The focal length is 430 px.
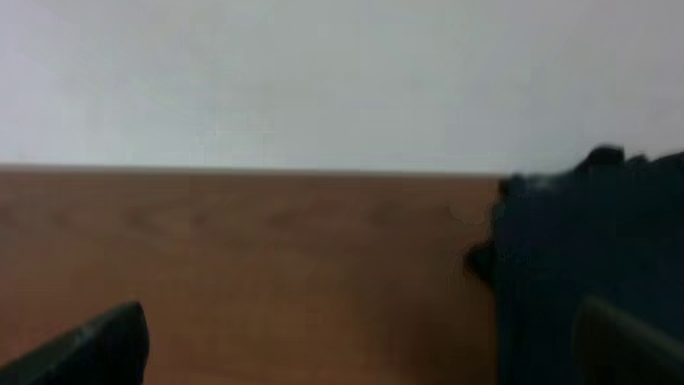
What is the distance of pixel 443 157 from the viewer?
2.078ft

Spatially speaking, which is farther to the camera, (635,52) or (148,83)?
(148,83)

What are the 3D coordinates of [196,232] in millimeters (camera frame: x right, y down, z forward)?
(-192, 53, 583)

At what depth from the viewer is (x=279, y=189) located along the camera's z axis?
0.639 m

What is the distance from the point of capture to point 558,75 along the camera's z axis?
0.536 meters

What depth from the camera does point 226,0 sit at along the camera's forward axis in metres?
0.501

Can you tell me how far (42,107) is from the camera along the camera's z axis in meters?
0.623

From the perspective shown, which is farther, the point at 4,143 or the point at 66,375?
the point at 4,143

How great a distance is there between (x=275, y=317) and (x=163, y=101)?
0.337 meters

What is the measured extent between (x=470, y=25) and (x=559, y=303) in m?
0.325

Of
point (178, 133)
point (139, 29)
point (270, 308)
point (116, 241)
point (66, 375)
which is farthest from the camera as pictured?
point (178, 133)

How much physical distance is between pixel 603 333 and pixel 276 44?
1.691 feet

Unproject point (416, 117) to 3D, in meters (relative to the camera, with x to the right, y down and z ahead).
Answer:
(0.104, -0.103, 0.592)

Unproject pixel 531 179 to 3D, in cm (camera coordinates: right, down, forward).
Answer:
(28.1, -2.0, 63.0)

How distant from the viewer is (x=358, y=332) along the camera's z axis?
468mm

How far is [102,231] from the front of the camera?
1.943 ft

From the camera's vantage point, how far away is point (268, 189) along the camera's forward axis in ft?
2.101

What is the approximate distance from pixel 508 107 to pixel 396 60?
0.168 m

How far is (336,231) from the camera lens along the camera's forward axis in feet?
1.886

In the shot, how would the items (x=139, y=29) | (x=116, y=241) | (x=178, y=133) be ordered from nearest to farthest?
(x=139, y=29) < (x=116, y=241) < (x=178, y=133)

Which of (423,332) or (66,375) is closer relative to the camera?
(66,375)

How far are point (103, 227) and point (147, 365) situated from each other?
0.768 ft

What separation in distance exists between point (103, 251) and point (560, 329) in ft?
1.775
